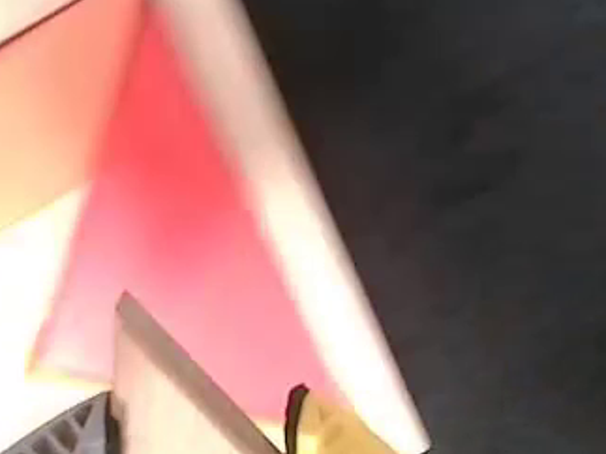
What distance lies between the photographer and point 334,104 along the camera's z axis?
0.155 m

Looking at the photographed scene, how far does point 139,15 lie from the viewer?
140mm

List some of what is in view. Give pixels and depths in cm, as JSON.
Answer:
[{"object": "square wooden tray", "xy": [256, 132], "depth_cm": 15.2}]

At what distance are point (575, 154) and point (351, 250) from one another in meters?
0.044

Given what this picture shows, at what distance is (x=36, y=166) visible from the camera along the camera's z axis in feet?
0.480

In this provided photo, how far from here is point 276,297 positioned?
16.6cm

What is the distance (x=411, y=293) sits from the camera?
17.3cm

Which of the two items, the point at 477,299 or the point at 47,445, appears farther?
the point at 477,299

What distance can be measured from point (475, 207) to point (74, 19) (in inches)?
3.19

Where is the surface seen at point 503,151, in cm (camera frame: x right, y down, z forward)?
(3.6, -1.4, 16.4)

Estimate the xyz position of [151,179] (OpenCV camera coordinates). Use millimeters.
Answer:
(-27, -9, 152)

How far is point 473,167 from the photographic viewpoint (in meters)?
0.164

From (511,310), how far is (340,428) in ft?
0.231

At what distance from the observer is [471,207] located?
0.550 ft

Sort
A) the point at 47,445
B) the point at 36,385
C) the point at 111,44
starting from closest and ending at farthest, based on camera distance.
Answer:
the point at 47,445 < the point at 111,44 < the point at 36,385

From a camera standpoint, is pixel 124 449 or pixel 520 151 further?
pixel 520 151

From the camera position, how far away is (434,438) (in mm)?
189

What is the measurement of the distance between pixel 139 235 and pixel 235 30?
4.0 centimetres
